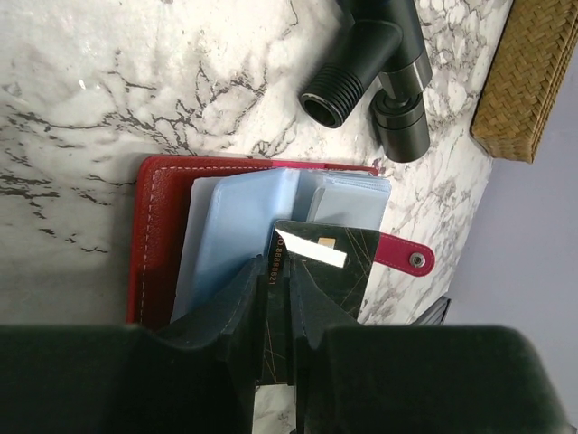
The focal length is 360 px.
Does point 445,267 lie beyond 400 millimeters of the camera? Yep
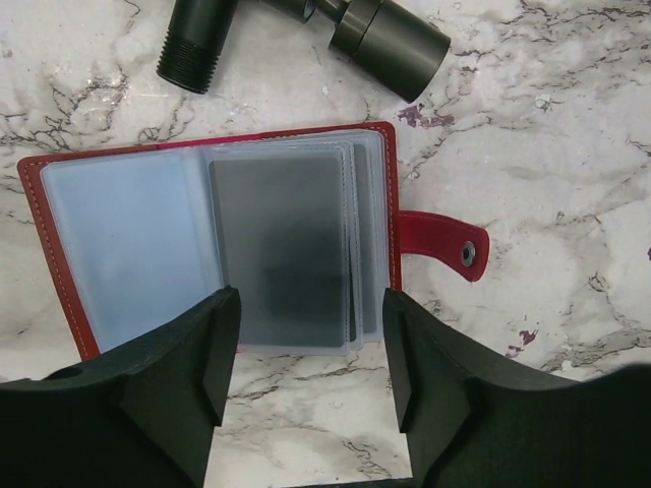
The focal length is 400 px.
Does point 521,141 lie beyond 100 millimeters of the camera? Yep
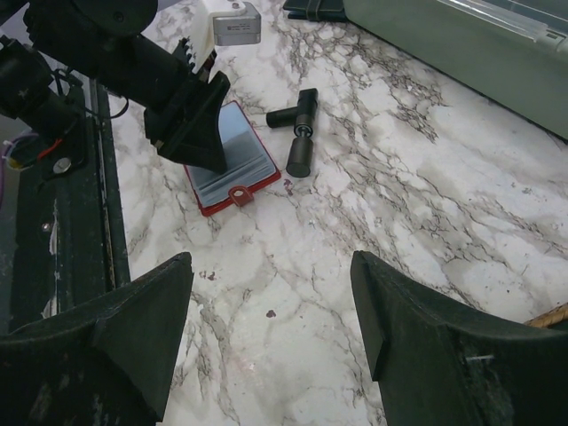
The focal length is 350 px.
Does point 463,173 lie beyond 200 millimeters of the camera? Yep
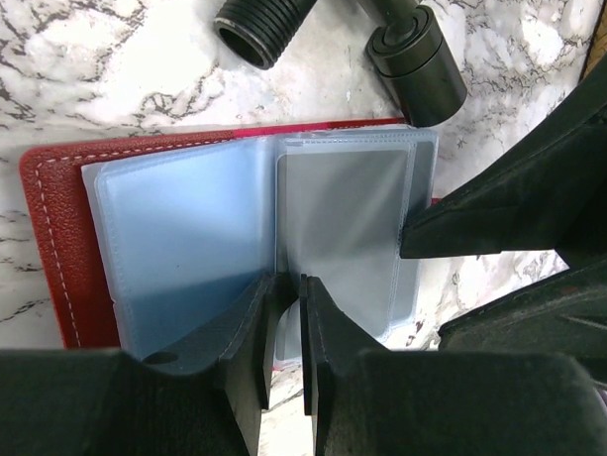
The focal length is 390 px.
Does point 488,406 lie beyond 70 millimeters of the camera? Nope
